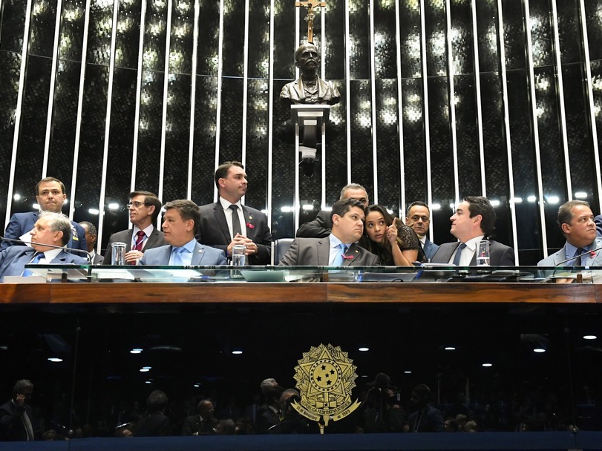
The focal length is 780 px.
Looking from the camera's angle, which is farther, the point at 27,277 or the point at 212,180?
the point at 212,180

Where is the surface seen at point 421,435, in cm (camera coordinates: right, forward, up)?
(42, 271, -73)

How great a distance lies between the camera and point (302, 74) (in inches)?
263

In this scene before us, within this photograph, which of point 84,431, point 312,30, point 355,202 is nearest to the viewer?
point 84,431

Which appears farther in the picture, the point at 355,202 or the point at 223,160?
the point at 223,160

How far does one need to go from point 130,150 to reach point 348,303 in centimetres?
465

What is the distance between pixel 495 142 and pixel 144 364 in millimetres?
4925

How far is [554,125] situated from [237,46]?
9.87 feet

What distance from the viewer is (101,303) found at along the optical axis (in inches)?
107

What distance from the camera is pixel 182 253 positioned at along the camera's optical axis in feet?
12.0

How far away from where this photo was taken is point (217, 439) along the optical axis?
8.89 feet

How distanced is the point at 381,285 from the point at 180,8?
17.8 ft

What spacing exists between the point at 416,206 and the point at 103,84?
338cm

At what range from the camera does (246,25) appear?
741 cm

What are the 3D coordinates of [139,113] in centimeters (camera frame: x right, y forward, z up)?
(-146, 709, 101)

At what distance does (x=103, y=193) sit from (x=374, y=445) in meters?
4.62

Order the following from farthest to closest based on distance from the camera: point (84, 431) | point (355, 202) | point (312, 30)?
point (312, 30) → point (355, 202) → point (84, 431)

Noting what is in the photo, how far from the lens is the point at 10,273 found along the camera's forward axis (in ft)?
11.9

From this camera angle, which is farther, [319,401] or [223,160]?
[223,160]

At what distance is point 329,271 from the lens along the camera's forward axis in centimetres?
274

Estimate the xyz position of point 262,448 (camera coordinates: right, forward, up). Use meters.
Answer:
(-0.13, 2.72, -0.78)

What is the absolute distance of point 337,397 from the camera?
9.02 feet

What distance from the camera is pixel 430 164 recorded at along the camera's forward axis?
7.01 m
